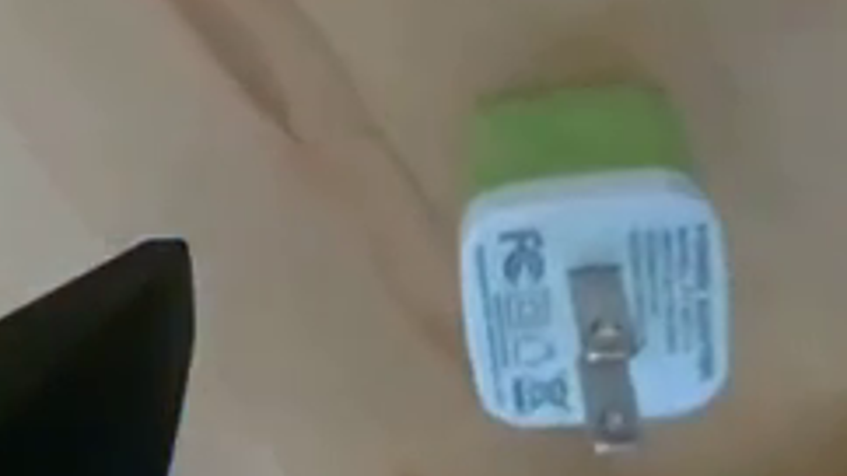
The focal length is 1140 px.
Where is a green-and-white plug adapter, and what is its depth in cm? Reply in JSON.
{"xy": [593, 260], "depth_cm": 13.6}
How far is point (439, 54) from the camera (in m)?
0.168
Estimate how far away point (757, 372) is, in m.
0.186
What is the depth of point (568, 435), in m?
0.191
